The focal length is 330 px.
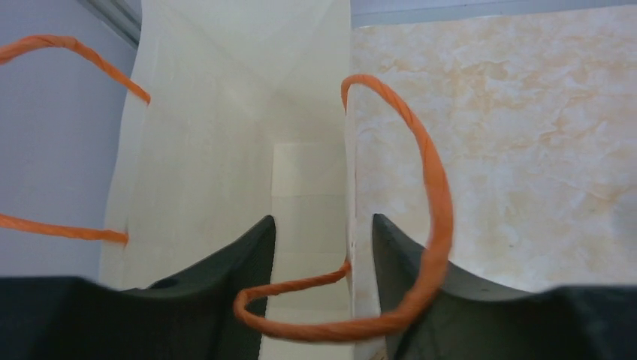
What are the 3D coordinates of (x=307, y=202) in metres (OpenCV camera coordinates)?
(-0.021, 0.028, 0.417)

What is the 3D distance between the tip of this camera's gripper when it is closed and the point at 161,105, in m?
0.132

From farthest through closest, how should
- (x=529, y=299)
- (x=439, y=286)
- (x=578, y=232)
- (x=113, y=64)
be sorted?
(x=113, y=64)
(x=578, y=232)
(x=439, y=286)
(x=529, y=299)

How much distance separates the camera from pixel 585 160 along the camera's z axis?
0.384 m

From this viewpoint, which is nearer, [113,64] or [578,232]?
[578,232]

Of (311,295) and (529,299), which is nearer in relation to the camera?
(529,299)

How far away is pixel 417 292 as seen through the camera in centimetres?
7.5

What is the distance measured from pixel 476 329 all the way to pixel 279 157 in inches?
15.56

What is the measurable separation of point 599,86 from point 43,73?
65.8 cm

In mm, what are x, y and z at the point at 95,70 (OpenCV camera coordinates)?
(-304, -146, 428)

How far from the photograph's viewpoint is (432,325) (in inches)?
2.59

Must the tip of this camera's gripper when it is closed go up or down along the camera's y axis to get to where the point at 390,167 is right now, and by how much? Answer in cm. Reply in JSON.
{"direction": "up", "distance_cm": 3.5}

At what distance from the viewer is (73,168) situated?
391mm

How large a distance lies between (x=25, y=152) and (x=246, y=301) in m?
0.386

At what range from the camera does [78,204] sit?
1.295 ft

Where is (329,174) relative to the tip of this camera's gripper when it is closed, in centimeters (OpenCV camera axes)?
(0.7, -2.7, 27.1)

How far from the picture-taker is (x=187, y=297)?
0.182 ft

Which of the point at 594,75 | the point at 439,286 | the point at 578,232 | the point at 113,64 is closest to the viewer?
the point at 439,286

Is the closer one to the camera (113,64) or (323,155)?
(323,155)

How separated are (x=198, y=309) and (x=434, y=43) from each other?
1.542 ft

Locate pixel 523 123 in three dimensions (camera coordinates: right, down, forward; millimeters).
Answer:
(249, -71, 403)

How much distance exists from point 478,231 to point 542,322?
383 mm

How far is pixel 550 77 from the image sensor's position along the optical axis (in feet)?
1.346

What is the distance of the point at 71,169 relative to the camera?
0.388 m

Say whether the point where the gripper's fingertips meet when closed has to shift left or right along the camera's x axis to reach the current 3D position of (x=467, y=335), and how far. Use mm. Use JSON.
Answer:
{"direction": "right", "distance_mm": 24}

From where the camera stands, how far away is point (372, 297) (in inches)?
15.08

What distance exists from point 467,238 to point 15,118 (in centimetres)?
50.6
